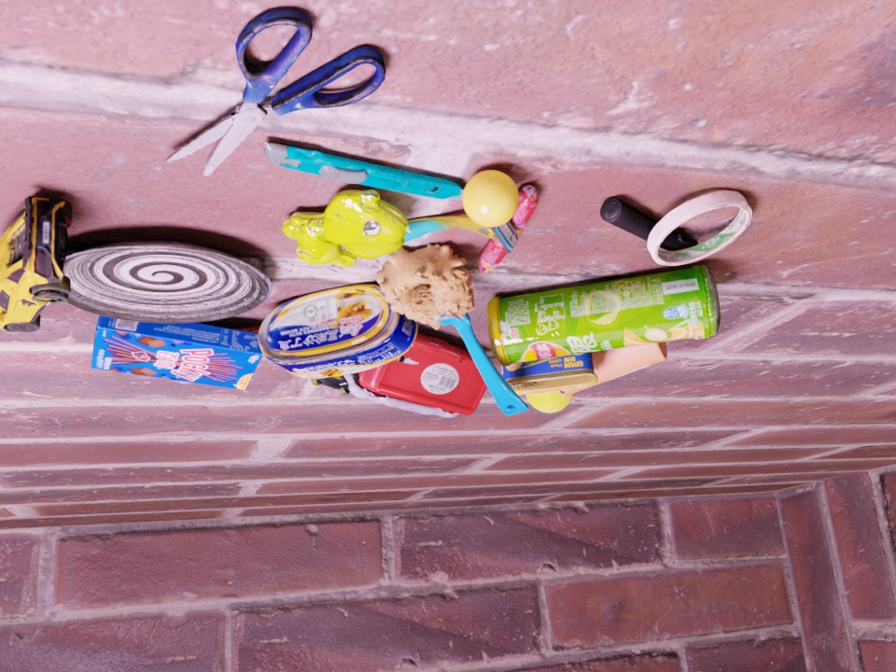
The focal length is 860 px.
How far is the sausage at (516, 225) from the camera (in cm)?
69.7
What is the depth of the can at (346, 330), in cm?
81.9
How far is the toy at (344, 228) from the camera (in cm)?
65.0
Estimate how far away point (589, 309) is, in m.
0.808
